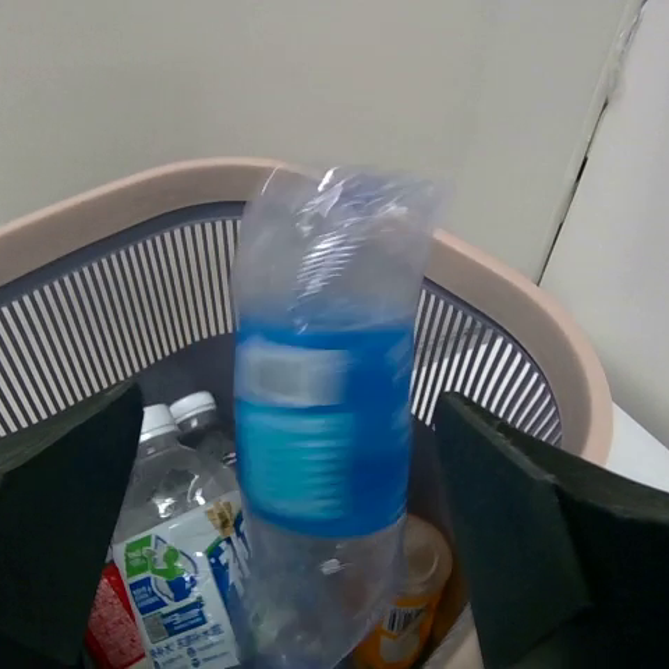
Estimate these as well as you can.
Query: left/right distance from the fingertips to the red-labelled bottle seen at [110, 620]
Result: Left by 9.2 centimeters.
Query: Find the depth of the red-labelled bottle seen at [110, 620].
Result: 27.0 centimeters.
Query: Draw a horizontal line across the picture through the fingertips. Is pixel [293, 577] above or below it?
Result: Below.
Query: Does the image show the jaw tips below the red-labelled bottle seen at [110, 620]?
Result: No.
